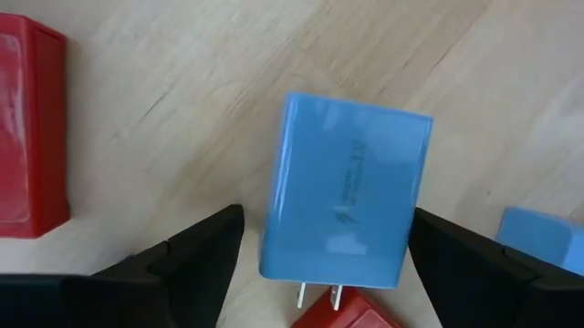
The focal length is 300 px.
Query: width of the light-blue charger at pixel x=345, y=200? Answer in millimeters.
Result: 42 mm.
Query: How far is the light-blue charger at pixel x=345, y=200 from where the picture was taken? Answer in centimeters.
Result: 8.4 cm.
